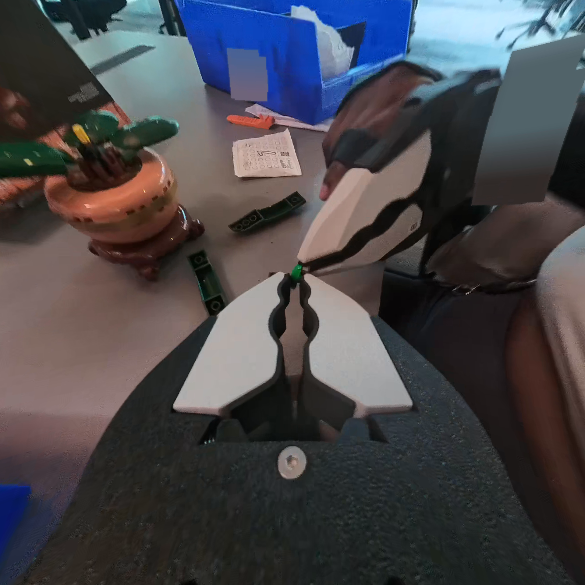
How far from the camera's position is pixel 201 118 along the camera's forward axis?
0.372 metres

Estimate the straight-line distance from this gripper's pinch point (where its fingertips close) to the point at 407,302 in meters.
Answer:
0.232

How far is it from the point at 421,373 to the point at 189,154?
360mm

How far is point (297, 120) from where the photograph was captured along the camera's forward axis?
36.0 centimetres

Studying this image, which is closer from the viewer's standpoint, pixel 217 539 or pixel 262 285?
pixel 217 539

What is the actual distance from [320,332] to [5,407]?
208mm

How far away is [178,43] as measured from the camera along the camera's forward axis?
1.901 ft

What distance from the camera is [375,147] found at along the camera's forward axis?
0.124 meters

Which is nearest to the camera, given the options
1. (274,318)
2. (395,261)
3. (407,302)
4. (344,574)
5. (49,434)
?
(344,574)

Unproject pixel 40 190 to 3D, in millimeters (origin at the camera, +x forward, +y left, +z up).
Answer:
(243, 250, 101)

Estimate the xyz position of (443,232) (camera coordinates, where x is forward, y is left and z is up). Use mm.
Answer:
(356, -219, 86)

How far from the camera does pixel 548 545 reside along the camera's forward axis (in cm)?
15.7

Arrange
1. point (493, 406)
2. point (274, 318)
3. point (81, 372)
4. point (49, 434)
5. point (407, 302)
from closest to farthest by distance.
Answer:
point (274, 318)
point (49, 434)
point (81, 372)
point (493, 406)
point (407, 302)

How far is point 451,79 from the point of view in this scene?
4.82 inches

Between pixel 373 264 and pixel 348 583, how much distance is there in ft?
0.677

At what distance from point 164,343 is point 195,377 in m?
0.124

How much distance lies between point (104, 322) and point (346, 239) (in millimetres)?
187

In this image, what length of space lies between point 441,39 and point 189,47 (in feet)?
13.027

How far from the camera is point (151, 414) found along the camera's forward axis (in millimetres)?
63

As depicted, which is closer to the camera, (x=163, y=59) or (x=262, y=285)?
(x=262, y=285)

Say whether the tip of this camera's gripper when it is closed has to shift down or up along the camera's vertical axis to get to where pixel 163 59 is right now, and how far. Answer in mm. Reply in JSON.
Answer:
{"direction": "up", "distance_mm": 479}

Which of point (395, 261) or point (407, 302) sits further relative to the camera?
point (395, 261)

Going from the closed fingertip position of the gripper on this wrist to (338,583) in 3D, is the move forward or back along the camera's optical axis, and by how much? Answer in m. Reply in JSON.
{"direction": "back", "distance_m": 0.108}

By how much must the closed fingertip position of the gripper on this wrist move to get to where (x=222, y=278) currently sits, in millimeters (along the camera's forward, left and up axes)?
(66, 60, 4)

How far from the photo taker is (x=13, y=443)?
142mm

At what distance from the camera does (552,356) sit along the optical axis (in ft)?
0.576

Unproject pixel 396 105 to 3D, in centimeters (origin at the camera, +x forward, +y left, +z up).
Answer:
(13.4, -5.7, 10.2)
